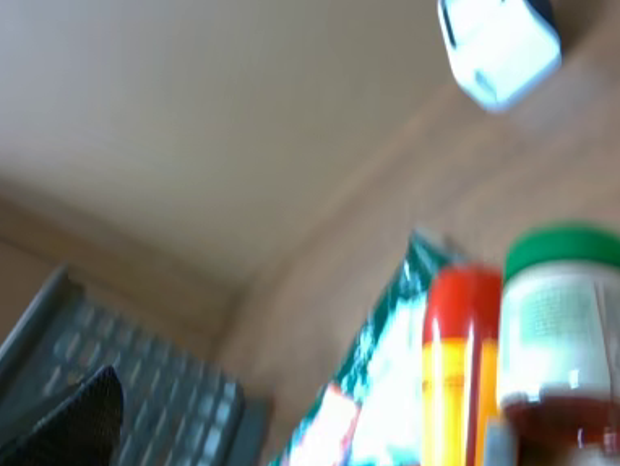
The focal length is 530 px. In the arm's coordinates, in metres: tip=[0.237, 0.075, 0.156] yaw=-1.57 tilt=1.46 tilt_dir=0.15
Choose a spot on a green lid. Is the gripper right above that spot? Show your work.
Green lid: at (572, 241)
Where the gripper would land: below the image
Gap right in the image ~ -0.002 m
Gap up in the image ~ 0.128 m
Image right, in the arm's axes = (cos(yaw), sin(yaw)) = (cos(-1.57), sin(-1.57)) = (0.001, -1.000)
Image up, in the arm's axes = (-sin(yaw), cos(yaw)) = (1.000, 0.001)
Move = gap right * image right + gap up * image up = -0.002 * (0.001, -1.000) + 0.128 * (1.000, 0.001) = (0.128, 0.002) m
Goal = tip + move = (0.237, 0.075) + (0.128, 0.002) = (0.365, 0.077) m
Distance to move = sqrt(0.128**2 + 0.002**2) = 0.128 m
Lined up (within 0.02 m)? 0.128 >= 0.02, so no
